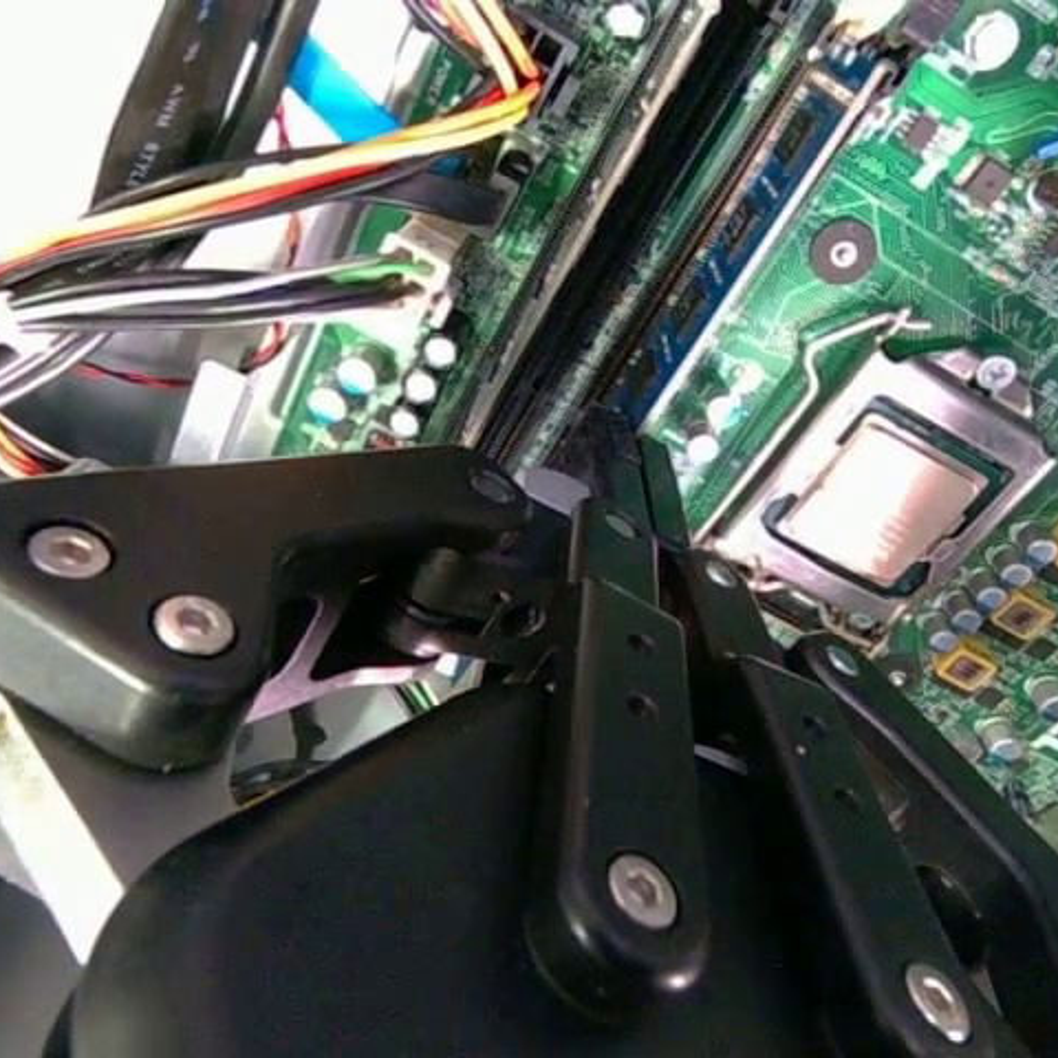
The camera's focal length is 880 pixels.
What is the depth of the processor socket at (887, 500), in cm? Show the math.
Real span ≈ 3.2 cm
Opposite edges: (834, 563), (932, 447)
Span in pixels = √((932 − 834)² + (563 − 447)²) = 152 px
Distance = focal length × real span / span in pixels = 880 × 3.2 / 152 = 18.5 cm
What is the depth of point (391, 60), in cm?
15.6
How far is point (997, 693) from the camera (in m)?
0.21
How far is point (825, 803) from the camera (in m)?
0.08
